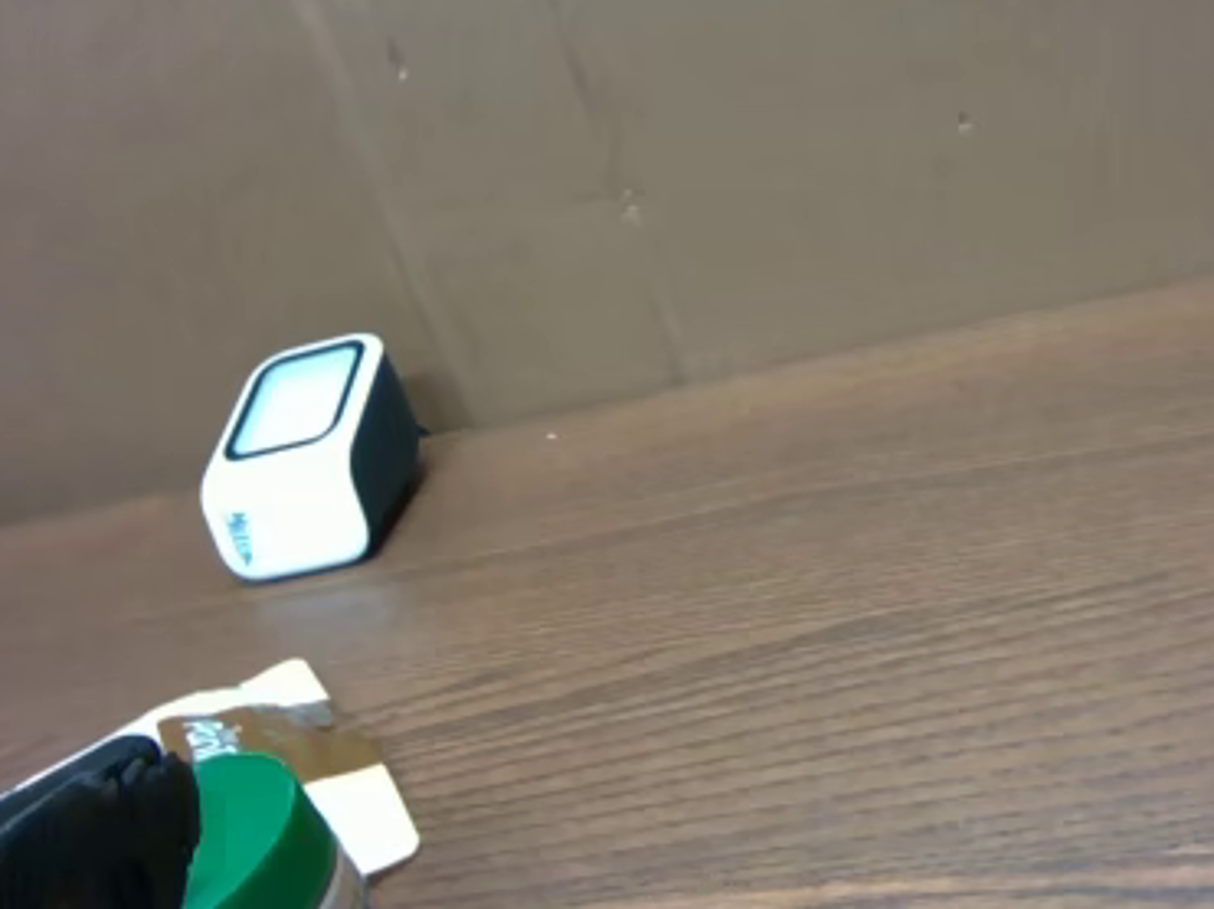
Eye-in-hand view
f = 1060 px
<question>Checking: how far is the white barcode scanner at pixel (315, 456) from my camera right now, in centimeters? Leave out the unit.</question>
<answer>55.2</answer>
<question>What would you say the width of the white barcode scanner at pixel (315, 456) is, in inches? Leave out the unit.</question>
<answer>4.6</answer>
